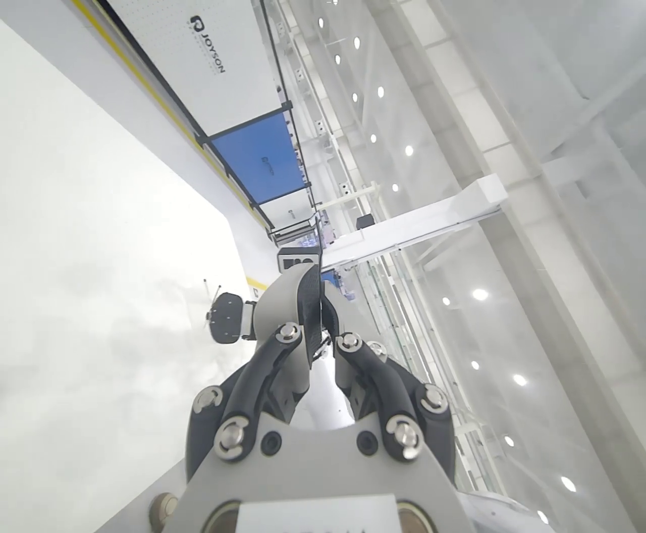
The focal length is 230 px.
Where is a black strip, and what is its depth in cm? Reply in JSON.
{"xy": [285, 106], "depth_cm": 216.2}
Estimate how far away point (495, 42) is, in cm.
217.3
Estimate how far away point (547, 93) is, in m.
1.911
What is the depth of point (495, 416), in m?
3.638
